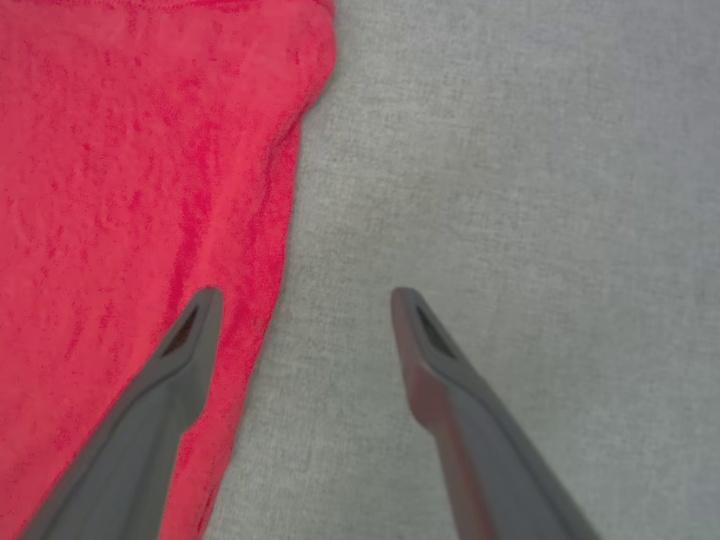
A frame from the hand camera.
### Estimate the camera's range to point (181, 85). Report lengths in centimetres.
18.1 centimeters

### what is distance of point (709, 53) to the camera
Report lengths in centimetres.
23.7 centimeters

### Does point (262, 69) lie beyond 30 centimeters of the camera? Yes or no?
No

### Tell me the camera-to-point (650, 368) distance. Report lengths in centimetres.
21.0 centimeters

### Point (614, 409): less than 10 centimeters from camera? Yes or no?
No

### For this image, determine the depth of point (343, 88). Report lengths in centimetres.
19.4 centimeters

